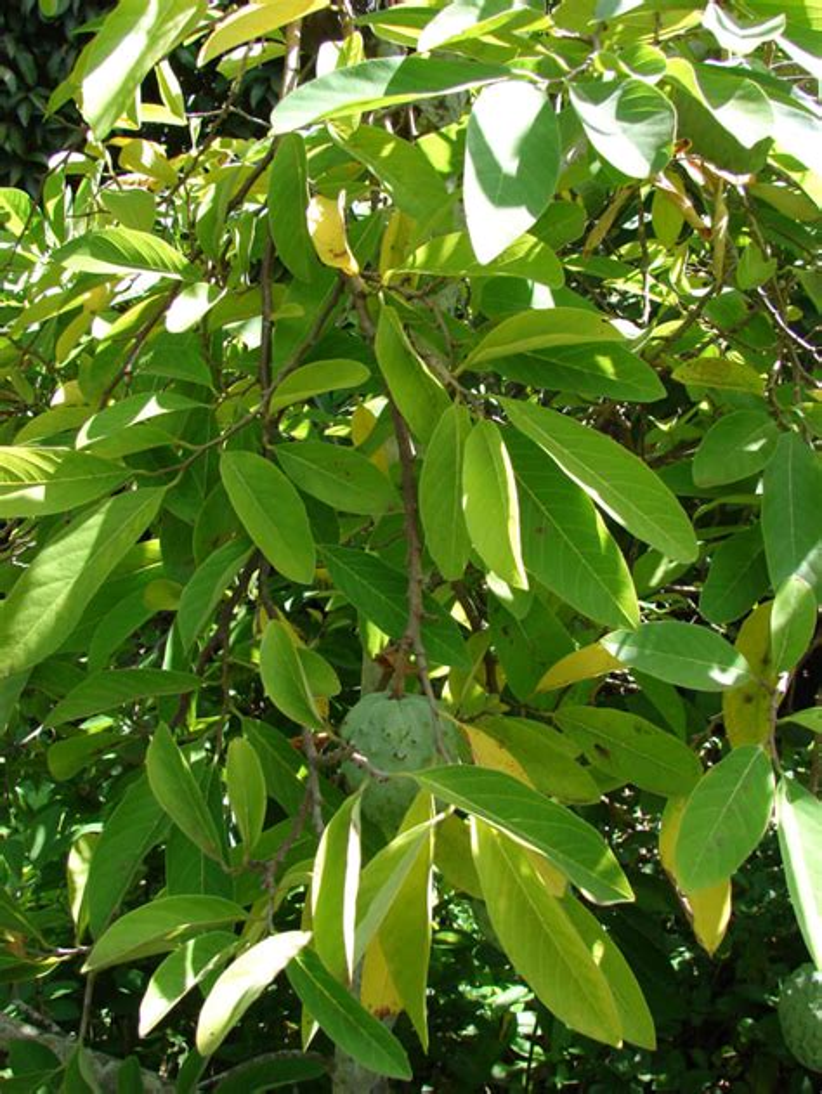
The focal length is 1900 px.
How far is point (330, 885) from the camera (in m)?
1.117
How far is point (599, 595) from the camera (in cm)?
126.3
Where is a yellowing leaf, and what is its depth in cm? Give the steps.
Pixel: (755, 692)
Endpoints: (746, 742), (762, 604)
Size in the image = √((762 − 746)² + (742 − 604)²) = 139 px
Physical size ≈ 10.7 cm
Depth = focal length × physical size ÷ size in the image = 1900 × 10.7 ÷ 139 = 146.3 cm
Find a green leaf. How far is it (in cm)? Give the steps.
Pixel: (378, 87)
Endpoints: (273, 111), (503, 66)
Size in the image = √((503 − 273)² + (111 − 66)²) = 234 px
Physical size ≈ 14.2 cm
Depth = focal length × physical size ÷ size in the image = 1900 × 14.2 ÷ 234 = 115.3 cm
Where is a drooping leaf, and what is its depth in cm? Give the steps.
Pixel: (533, 826)
Endpoints: (417, 772), (630, 886)
Size in the image = √((630 − 417)² + (886 − 772)²) = 242 px
Physical size ≈ 14.3 cm
Depth = focal length × physical size ÷ size in the image = 1900 × 14.3 ÷ 242 = 112.3 cm
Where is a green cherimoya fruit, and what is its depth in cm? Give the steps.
Pixel: (391, 749)
Endpoints: (380, 826), (403, 696)
Size in the image = √((403 − 380)² + (826 − 696)²) = 132 px
Physical size ≈ 8.8 cm
Depth = focal length × physical size ÷ size in the image = 1900 × 8.8 ÷ 132 = 126.7 cm
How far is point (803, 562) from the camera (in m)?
1.434
